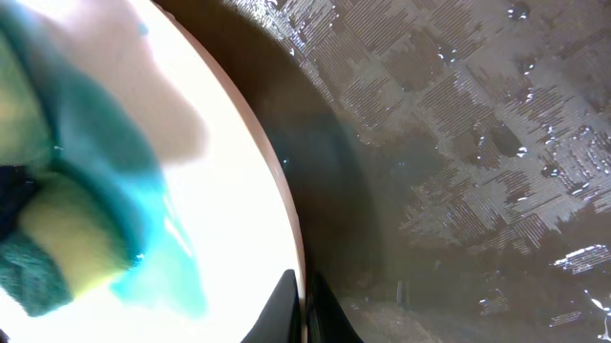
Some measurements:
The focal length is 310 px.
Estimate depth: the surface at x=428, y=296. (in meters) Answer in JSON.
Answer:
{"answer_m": 0.088}
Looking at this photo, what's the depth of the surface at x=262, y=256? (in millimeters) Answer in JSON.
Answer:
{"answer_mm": 99}
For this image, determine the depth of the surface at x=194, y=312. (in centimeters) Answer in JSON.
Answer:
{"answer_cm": 11.8}
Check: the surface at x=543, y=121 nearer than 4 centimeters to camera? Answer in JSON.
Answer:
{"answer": false}
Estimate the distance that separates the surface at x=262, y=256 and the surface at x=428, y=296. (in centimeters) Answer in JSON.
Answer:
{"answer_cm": 5.1}
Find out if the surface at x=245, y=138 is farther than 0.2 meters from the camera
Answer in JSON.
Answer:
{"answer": false}
